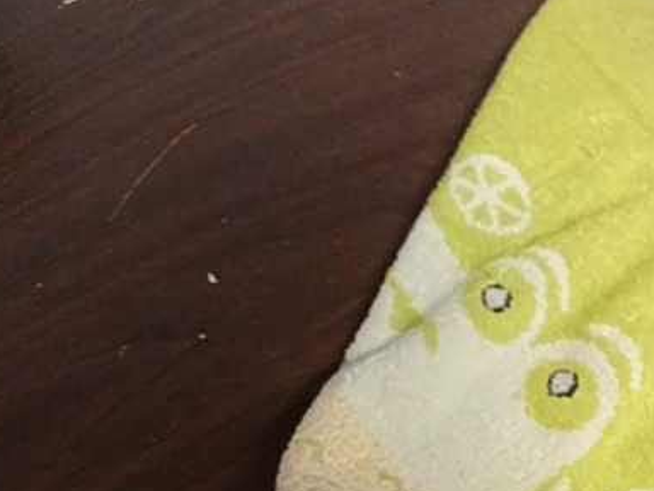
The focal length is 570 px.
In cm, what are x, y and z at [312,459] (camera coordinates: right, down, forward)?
(-0.4, 5.8, 14.7)

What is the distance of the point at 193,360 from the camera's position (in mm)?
179

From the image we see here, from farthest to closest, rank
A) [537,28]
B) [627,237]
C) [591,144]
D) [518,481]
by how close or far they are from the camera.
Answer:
[537,28] → [591,144] → [627,237] → [518,481]

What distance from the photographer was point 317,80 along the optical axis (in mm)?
244

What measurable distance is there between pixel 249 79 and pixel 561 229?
0.148 metres

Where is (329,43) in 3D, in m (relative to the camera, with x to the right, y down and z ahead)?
(0.000, -0.094, 0.258)

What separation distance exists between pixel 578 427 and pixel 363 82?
164 millimetres

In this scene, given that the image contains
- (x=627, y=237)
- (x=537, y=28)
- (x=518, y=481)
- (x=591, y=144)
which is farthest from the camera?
(x=537, y=28)

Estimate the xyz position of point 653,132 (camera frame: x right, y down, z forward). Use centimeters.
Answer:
(13.3, -5.1, 20.8)

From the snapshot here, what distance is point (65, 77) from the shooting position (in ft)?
0.886

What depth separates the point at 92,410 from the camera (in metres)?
0.173

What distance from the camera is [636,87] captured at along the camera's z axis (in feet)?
0.729

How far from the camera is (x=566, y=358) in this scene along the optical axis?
0.157m

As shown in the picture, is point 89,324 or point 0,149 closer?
point 89,324

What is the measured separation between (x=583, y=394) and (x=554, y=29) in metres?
0.172

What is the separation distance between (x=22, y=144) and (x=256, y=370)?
16.8 centimetres

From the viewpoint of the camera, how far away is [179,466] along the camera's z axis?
16.1cm

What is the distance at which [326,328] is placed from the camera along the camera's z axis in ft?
0.594

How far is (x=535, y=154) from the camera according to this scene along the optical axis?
20.1 centimetres

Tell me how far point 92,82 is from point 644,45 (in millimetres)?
269

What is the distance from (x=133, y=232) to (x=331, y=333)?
0.087 metres

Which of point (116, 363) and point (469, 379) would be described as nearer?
point (469, 379)

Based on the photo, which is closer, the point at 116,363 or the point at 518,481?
the point at 518,481
